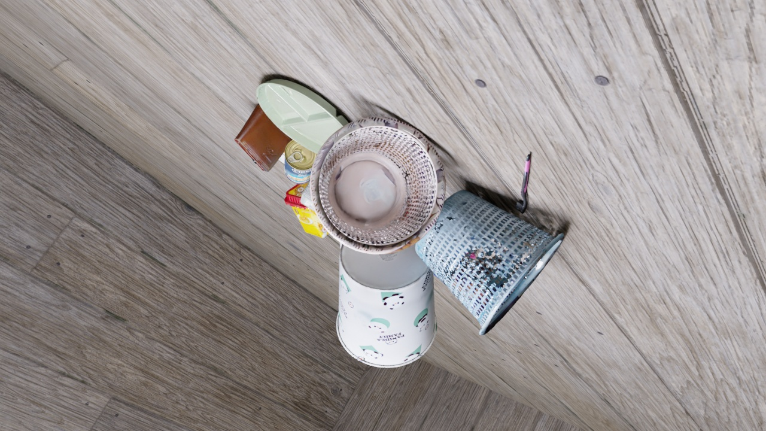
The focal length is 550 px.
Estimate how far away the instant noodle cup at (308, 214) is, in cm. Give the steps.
Edges: (298, 184), (321, 238)
Real span across the view ≈ 14.8 cm
Span in pixels = √((321 - 298)² + (238 - 184)²) = 59 px
Depth = focal length · real span / span in pixels = 550 · 14.8 / 59 = 138.0 cm
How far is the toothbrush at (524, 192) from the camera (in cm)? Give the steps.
Edges: (531, 152), (519, 211)
Real span across the view ≈ 9.7 cm
Span in pixels = √((531 - 519)² + (211 - 152)²) = 60 px
Depth = focal length · real span / span in pixels = 550 · 9.7 / 60 = 88.9 cm
